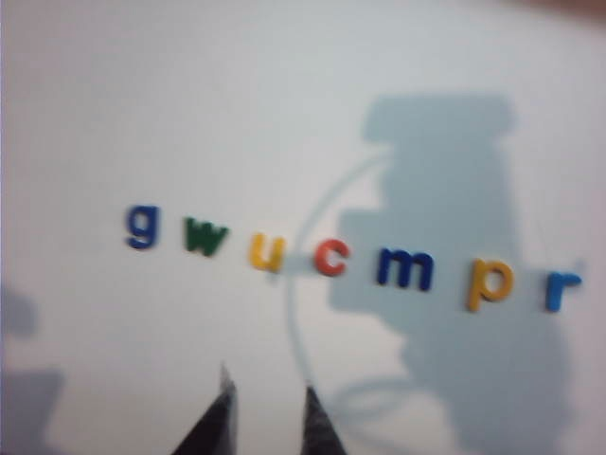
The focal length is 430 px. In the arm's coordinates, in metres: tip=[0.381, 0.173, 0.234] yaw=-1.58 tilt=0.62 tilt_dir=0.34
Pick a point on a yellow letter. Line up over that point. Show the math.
Yellow letter: at (483, 267)
Going straight down, the gripper lands at: (368, 292)
Offset right in the image ≈ 0.070 m
Offset up in the image ≈ 0.020 m
Image right, in the arm's axes = (cos(yaw), sin(yaw)) = (cos(-1.58), sin(-1.58)) = (-0.009, -1.000)
Image up, in the arm's axes = (-sin(yaw), cos(yaw)) = (1.000, -0.009)
Move = offset right × image right + offset up × image up = 0.070 × (-0.009, -1.000) + 0.020 × (1.000, -0.009) = (0.019, -0.070) m
New position = tip + move = (0.381, 0.173) + (0.019, -0.070) = (0.400, 0.103) m
Length of the move = √(0.019² + (-0.070)²) = 0.073 m
Lined up before moving (within 0.02 m)? 0.073 ≥ 0.02, so no
